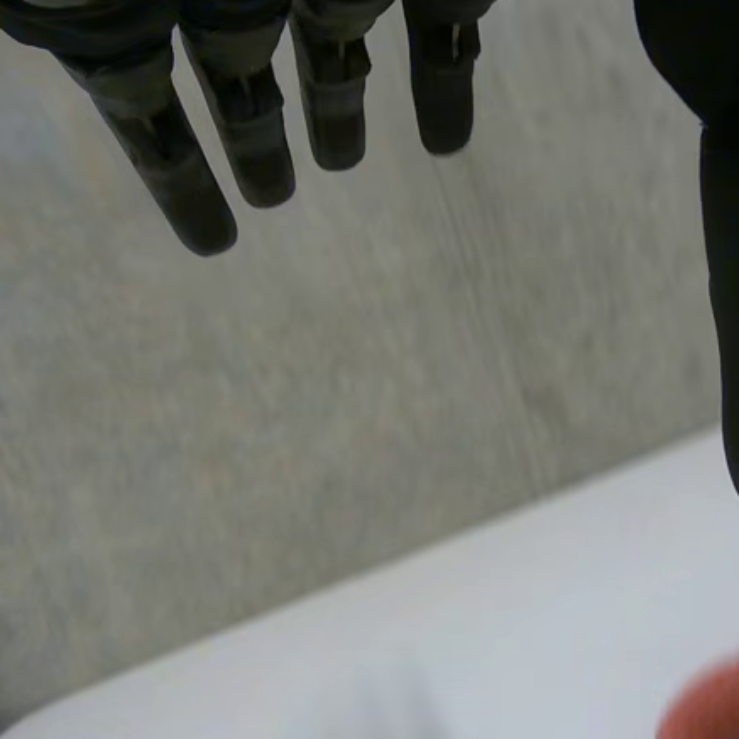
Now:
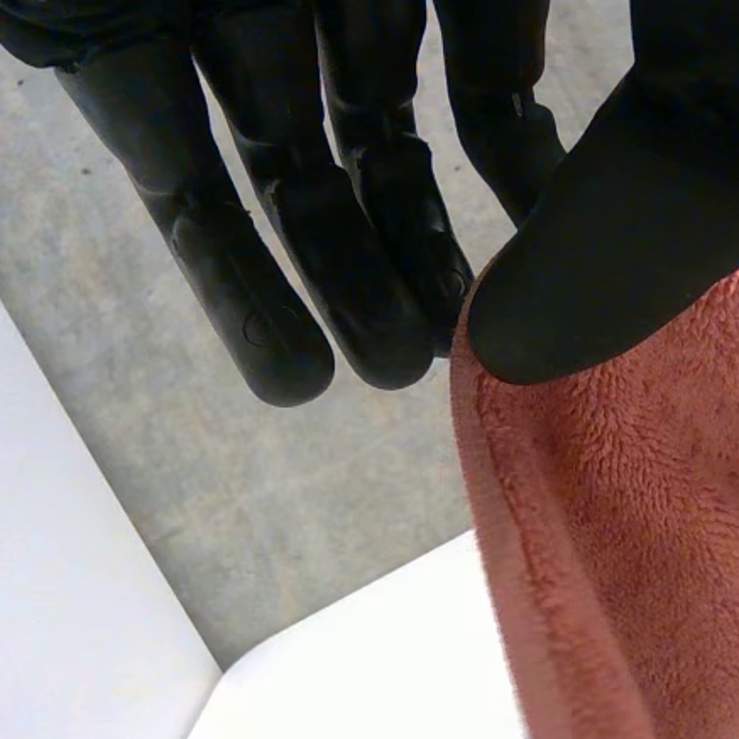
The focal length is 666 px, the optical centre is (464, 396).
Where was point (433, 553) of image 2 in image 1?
[244, 628]
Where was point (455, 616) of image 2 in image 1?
[248, 721]
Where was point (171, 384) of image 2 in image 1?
out of view
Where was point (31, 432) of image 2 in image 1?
out of view
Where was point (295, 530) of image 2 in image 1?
[98, 592]
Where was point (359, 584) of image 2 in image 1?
[162, 652]
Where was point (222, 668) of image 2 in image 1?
out of view
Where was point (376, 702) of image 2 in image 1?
out of view
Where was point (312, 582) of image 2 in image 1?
[110, 647]
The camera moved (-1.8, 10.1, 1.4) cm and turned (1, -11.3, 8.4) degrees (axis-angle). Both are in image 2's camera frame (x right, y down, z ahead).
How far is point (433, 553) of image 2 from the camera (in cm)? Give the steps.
Match in image 1: (244, 628)
Lens distortion: small
Without the rotation = (244, 628) rotated by (-1, 11.3, -8.4) degrees = (416, 651)
Disparity in y = 651 - 553 = 98 px
Pixels from centre = 651 - 396 = 255 px
Depth = (focal length × move down - pixels from centre × move ahead) / disparity = (666 × 10.1 - 255 × 1.4) / 98 = (6726.6 - 357) / 98 = 6369.6 / 98 = 65.0 cm
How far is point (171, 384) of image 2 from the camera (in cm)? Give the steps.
Match in image 1: out of view, so can't triangulate
Estimated depth ≈ 61.9 cm
